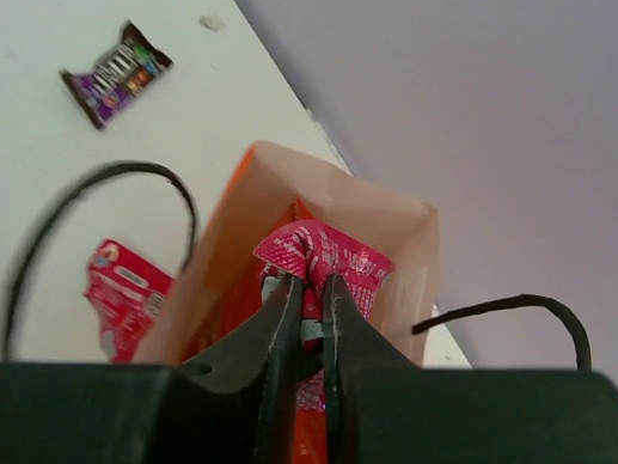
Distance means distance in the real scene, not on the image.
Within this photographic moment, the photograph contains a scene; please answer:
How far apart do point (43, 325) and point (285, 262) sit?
36.1 centimetres

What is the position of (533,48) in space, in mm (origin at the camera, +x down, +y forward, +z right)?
(-142, 352, 174)

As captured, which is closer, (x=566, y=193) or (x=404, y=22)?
(x=566, y=193)

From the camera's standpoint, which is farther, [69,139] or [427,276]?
[69,139]

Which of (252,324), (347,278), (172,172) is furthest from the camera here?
(172,172)

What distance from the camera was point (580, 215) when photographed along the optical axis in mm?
374

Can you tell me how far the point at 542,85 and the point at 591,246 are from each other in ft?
0.458

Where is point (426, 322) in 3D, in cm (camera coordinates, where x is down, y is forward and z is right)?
(5.2, 26.7, 6.8)

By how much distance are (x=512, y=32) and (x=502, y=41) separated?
10 mm

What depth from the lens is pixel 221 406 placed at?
53 mm

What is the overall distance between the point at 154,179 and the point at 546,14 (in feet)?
1.285

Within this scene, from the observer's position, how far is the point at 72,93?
1.671 feet

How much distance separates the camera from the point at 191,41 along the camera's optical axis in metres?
0.591

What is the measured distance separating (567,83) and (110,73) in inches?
17.66

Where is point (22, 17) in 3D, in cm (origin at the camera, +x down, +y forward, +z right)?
(-23.5, 52.7, -31.4)

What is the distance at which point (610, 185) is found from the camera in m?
0.345

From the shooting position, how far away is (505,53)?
37.2cm

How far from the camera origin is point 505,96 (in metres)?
0.387

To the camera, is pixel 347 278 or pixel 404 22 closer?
pixel 347 278

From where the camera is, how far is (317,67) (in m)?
0.572

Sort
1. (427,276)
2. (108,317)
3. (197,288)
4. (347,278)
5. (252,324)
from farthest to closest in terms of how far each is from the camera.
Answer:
(108,317) > (427,276) > (197,288) > (347,278) > (252,324)

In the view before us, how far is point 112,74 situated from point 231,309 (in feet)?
1.253

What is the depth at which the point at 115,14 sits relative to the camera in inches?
22.41
